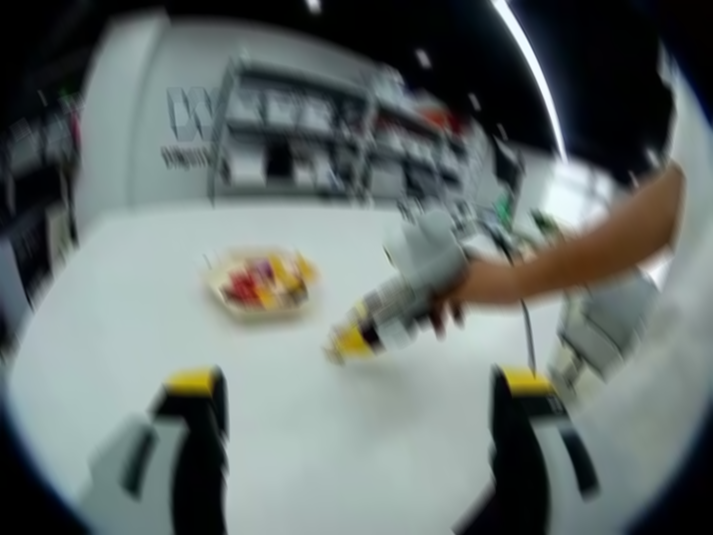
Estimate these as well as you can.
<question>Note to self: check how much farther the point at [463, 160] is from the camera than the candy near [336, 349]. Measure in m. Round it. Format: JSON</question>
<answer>{"answer_m": 3.6}</answer>
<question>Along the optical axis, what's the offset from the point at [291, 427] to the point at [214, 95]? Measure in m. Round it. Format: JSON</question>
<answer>{"answer_m": 1.5}</answer>
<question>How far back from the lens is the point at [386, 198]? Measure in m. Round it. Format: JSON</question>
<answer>{"answer_m": 2.8}</answer>
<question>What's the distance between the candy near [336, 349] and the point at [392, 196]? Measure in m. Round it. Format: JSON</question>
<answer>{"answer_m": 2.8}</answer>
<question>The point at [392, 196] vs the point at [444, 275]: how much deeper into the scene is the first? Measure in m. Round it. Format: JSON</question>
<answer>{"answer_m": 2.6}</answer>
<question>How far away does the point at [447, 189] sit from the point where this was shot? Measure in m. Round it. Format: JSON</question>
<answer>{"answer_m": 3.2}</answer>
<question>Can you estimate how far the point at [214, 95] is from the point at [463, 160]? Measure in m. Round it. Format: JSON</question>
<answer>{"answer_m": 4.1}</answer>
